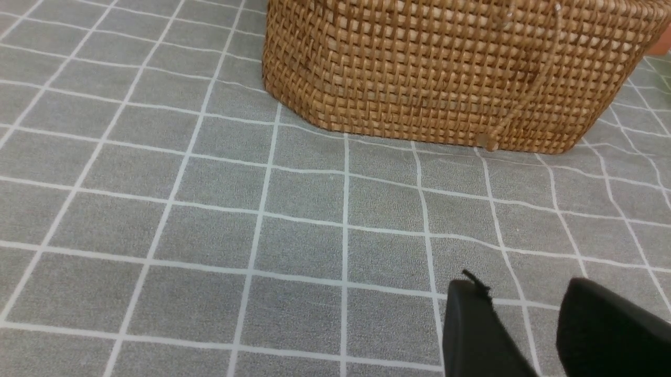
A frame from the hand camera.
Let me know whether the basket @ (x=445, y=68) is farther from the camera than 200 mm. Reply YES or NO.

YES

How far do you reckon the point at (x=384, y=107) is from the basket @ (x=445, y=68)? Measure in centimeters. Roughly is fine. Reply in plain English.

The basket @ (x=445, y=68) lies at a distance from the point at (x=384, y=107) of about 5 cm.

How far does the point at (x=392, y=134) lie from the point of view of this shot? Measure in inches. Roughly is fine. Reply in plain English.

The distance between the lens and the point at (x=392, y=134) is 13 in.

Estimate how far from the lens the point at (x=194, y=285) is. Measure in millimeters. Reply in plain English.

The camera sees the point at (x=194, y=285) at a depth of 231 mm.

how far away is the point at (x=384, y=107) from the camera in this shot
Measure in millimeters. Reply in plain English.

Relative to the camera, the point at (x=384, y=107) sits at a depth of 319 mm.

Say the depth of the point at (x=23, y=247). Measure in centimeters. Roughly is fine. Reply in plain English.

Along the camera's viewing axis, the point at (x=23, y=247) is 23 cm out.

